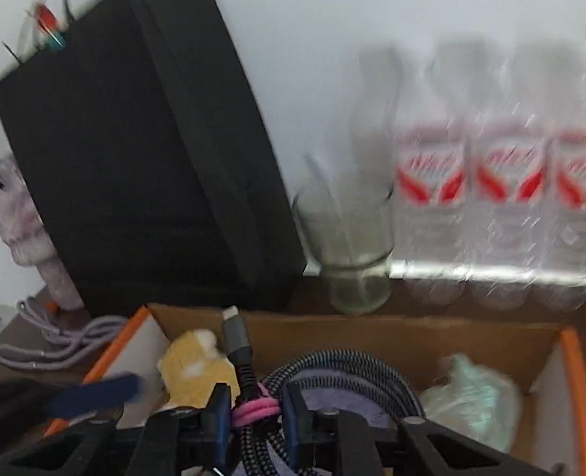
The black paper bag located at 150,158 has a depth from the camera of 28.9 cm.
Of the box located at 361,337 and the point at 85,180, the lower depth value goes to the box located at 361,337.
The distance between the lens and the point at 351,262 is 33.3 cm.
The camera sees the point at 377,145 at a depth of 33.6 cm.
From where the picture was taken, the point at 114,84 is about 26.6 cm away.
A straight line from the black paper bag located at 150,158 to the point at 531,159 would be 28.6 cm long.
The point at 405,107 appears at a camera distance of 28.2 cm.
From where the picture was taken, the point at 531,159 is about 24.4 cm away.
